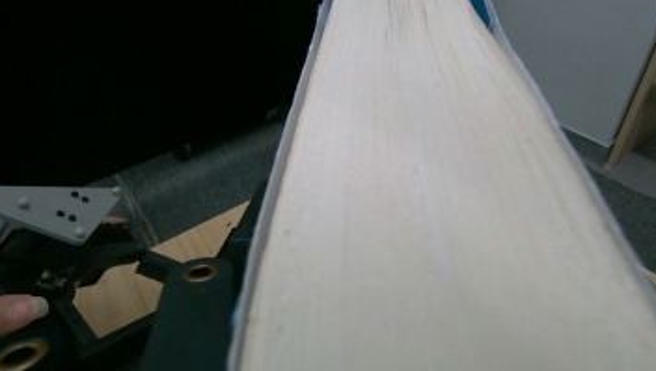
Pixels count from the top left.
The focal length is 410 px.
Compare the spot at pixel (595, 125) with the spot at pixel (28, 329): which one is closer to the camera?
That would be the spot at pixel (28, 329).
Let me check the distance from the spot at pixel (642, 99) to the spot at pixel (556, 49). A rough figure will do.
Approximately 0.3 m.
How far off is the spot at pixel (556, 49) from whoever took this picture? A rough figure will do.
I'd say 1.3 m.
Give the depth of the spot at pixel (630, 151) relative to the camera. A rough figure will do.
Estimated at 1.4 m.
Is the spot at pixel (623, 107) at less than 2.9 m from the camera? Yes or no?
Yes
